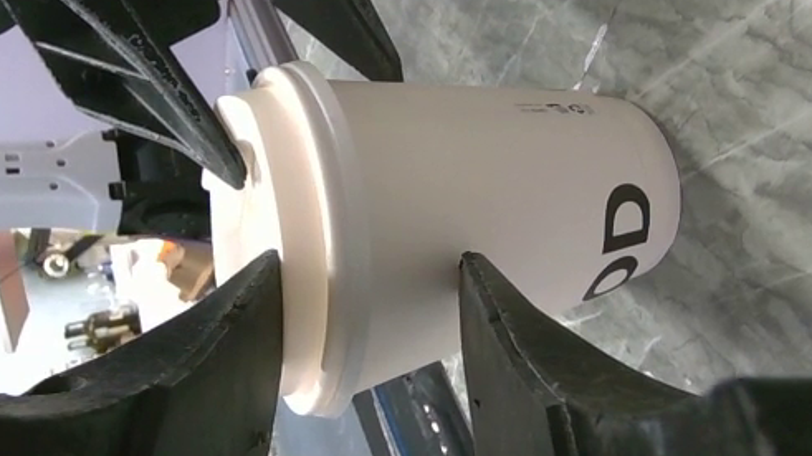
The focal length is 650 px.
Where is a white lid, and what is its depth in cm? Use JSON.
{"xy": [298, 204], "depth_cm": 13.9}
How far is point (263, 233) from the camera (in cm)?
16.3
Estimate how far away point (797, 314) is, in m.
0.160
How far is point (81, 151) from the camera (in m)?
0.457
